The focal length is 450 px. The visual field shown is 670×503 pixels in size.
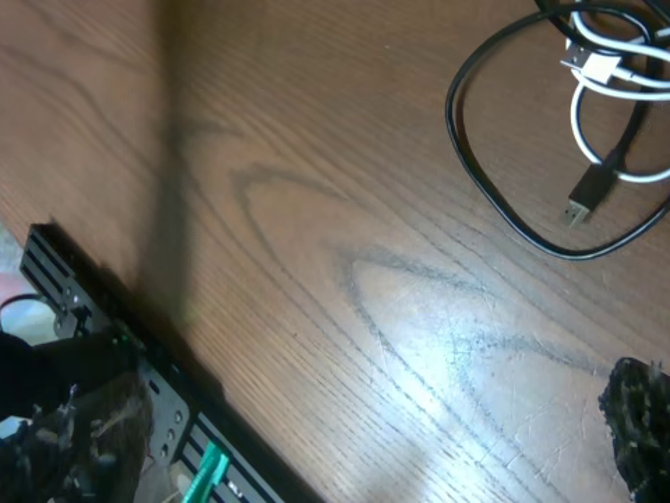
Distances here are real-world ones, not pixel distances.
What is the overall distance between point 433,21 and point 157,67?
26.1 cm

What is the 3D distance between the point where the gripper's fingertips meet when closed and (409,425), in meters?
0.212

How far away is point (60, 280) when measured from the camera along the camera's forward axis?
47.8 cm

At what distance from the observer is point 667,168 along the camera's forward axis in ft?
0.673

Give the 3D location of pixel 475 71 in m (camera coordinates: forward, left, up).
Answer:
(0.255, -0.081, 0.103)

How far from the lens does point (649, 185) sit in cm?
21.0

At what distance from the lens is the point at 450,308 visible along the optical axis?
269 millimetres

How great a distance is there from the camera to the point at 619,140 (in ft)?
0.708

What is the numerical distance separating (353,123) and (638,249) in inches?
7.22

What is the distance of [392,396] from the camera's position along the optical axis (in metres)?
0.294

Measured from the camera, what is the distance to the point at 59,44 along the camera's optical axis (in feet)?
1.633

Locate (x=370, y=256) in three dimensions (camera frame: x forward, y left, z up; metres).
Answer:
(0.298, -0.024, -0.003)

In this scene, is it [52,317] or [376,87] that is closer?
[376,87]

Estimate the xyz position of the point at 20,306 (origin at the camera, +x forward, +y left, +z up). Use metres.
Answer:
(0.504, 0.335, -0.059)

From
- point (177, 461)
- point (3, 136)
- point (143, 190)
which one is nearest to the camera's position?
point (177, 461)

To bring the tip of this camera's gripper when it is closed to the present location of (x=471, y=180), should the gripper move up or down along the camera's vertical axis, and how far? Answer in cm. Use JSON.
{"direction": "up", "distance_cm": 7.5}

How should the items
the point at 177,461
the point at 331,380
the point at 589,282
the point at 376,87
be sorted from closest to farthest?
the point at 589,282 < the point at 376,87 < the point at 331,380 < the point at 177,461

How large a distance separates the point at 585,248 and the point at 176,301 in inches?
12.94

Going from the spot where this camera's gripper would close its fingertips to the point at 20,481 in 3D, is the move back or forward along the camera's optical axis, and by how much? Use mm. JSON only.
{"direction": "back", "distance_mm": 30}

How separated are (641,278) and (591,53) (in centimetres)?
11.4

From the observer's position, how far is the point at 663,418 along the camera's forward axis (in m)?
0.073

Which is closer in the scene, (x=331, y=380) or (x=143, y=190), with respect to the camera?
(x=331, y=380)

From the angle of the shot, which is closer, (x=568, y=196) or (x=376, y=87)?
(x=568, y=196)

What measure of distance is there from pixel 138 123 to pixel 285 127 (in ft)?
0.573

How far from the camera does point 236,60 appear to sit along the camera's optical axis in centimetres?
35.6

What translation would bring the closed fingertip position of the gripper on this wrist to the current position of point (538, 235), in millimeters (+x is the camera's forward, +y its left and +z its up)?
(144, -104, 43)

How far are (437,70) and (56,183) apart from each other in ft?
1.450
